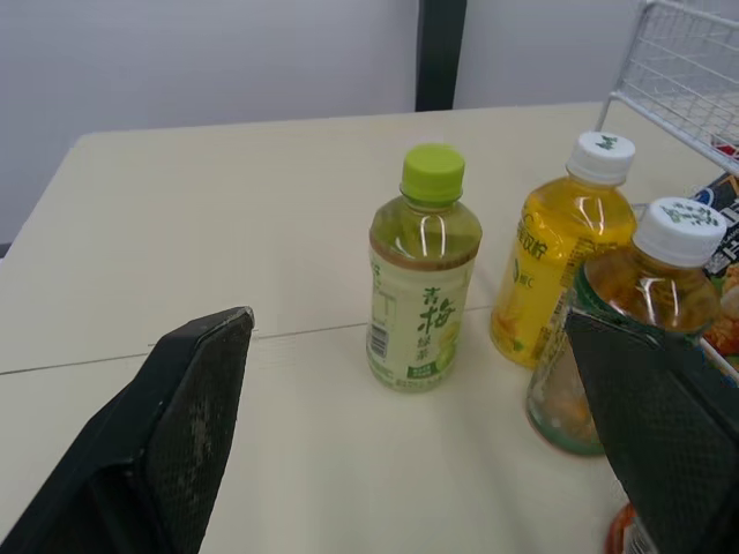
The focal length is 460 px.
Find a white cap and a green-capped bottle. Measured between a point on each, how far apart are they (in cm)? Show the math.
White cap: at (681, 232), depth: about 18.0 cm
Green-capped bottle: at (425, 277), depth: about 23.3 cm
Difference across the image: about 9.8 cm
Depth difference = 23.3 - 18.0 = 5.3 cm
Total distance = sqrt(difference across the image^2 + depth difference^2) = sqrt(9.8^2 + 5.3^2) = 11.1 cm
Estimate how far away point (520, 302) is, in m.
0.292
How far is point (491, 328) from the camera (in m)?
0.338
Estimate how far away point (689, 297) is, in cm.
19.7
